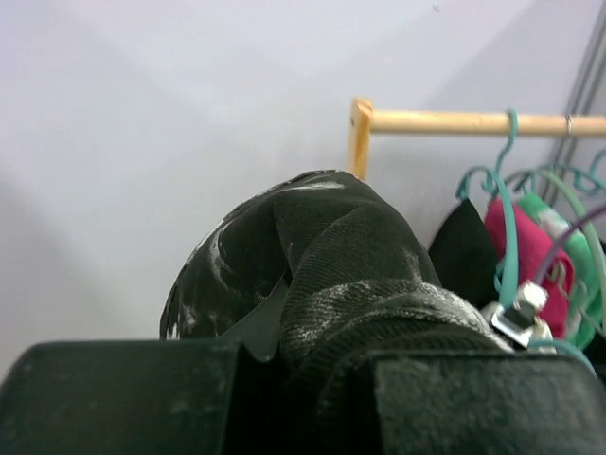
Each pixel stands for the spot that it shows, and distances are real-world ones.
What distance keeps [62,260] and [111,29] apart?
1.170ft

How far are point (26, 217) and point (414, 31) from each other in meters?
0.68

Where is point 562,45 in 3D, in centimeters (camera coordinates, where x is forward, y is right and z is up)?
(72.3, 50.4, 36.1)

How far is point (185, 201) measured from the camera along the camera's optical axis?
611 millimetres

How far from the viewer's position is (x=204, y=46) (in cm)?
53.1

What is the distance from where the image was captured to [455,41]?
0.65 metres

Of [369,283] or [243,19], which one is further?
[243,19]

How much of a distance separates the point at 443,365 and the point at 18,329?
2.573 ft

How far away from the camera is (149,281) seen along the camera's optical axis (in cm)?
65.3

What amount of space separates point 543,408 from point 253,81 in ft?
1.97

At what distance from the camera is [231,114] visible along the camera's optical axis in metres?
0.58

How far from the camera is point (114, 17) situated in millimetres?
485

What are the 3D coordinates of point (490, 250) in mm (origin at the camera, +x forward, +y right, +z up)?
(523, 260, -32)

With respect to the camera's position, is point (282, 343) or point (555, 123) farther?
point (555, 123)

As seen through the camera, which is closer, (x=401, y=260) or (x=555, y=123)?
(x=401, y=260)

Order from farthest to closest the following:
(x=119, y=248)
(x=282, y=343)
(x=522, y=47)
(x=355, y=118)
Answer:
(x=522, y=47)
(x=119, y=248)
(x=355, y=118)
(x=282, y=343)

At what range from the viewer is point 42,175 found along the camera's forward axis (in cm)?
52.9

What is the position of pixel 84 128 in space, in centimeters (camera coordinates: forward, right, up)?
(52.2, -31.8, 14.2)

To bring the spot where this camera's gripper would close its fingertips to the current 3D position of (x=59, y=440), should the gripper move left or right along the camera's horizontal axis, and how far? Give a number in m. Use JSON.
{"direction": "left", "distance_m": 0.021}

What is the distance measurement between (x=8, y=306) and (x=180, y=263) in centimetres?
27.5

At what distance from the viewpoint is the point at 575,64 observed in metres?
0.75

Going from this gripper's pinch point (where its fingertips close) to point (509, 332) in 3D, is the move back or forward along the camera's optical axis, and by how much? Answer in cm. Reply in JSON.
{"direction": "forward", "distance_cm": 16.3}

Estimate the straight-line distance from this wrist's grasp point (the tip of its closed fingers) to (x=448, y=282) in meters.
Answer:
0.48

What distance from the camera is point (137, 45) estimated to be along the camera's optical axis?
1.656 ft

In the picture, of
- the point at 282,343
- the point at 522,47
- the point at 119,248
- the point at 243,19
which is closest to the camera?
the point at 282,343

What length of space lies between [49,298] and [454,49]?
821mm

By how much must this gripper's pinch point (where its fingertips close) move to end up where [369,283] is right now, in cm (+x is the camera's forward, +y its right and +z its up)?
(-6.7, 1.3, 0.7)
